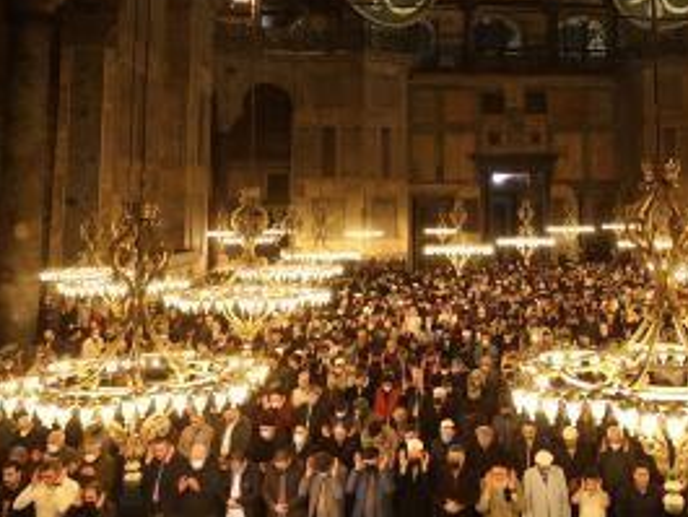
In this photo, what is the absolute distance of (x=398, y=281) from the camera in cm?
1725

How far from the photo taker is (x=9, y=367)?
18.0 ft

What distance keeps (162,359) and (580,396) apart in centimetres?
231

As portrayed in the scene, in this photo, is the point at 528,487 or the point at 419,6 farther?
the point at 419,6

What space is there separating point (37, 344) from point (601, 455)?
7720 millimetres

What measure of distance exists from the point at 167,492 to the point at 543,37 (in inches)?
803

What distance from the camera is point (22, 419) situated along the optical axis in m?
6.70

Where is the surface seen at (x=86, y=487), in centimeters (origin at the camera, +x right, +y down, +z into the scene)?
(-164, 148, 564)

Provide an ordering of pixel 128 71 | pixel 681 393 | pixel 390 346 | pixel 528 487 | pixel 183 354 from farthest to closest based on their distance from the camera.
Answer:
pixel 128 71 > pixel 390 346 > pixel 528 487 > pixel 183 354 > pixel 681 393

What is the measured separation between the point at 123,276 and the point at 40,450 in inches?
113

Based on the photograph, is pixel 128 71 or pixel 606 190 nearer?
pixel 128 71

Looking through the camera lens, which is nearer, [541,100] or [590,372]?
[590,372]

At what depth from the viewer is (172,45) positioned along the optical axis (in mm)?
14143

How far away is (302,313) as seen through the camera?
12.5m

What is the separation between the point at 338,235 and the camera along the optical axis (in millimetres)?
20298

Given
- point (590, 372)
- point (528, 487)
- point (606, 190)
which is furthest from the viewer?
point (606, 190)

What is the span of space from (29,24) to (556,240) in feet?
43.9

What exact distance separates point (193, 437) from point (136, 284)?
2.31m

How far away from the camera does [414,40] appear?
20449 millimetres

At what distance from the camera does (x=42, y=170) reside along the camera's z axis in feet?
35.9

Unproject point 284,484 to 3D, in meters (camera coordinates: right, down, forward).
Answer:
(-0.39, 1.63, 5.98)

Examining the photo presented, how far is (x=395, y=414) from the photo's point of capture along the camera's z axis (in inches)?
264

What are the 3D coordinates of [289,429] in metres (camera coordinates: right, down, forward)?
(-0.41, 1.45, 6.99)
